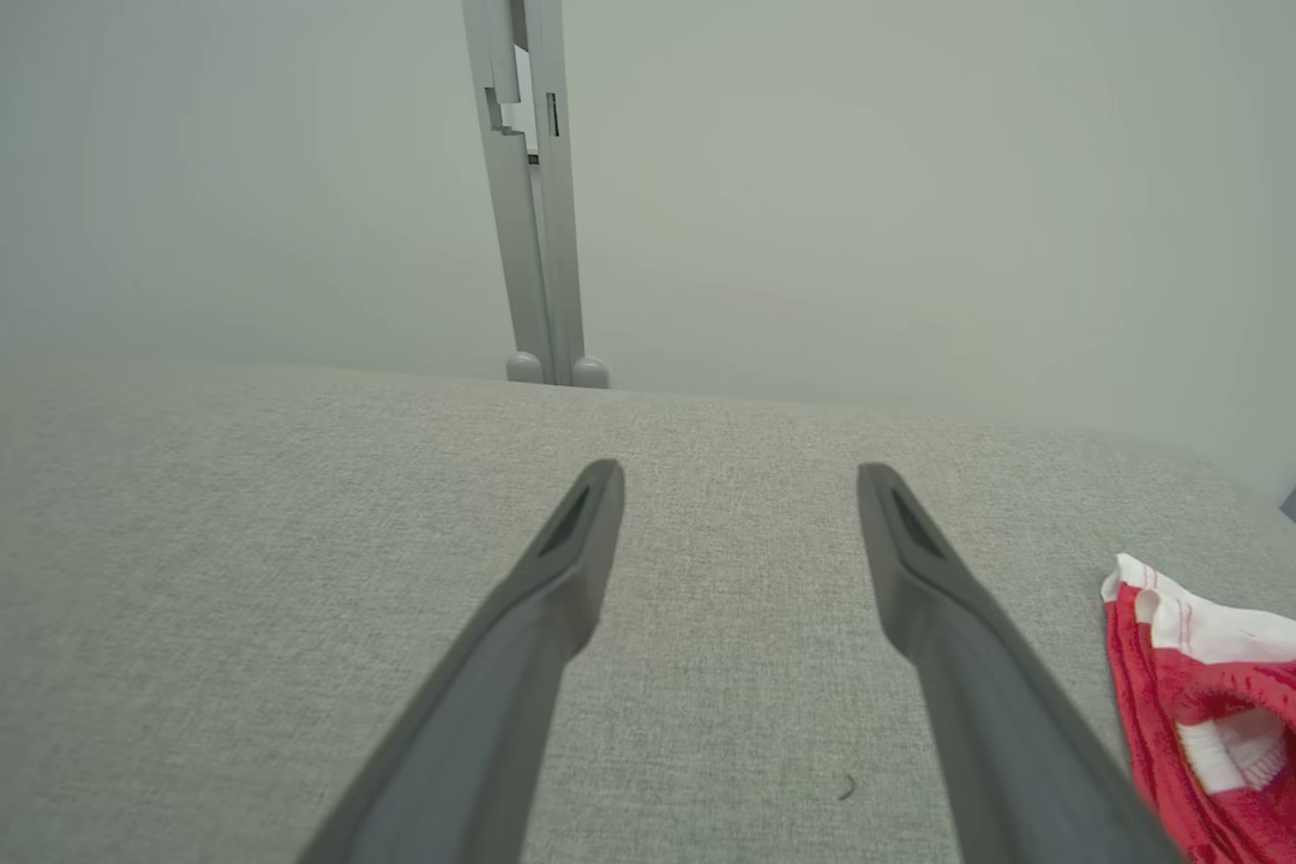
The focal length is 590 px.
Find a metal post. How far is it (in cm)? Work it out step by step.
Position in the image: (534, 191)
Opposite edges: (491, 198), (572, 188)
Size in the image = sqrt((572 - 491)**2 + (198 - 188)**2) = 82 px
True size ~ 8.0 cm
Depth = focal length * true size / size in the image = 590 * 8.0 / 82 = 57.6 cm
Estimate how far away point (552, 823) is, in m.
0.161
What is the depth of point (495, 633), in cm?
7.3
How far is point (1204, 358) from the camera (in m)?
0.631
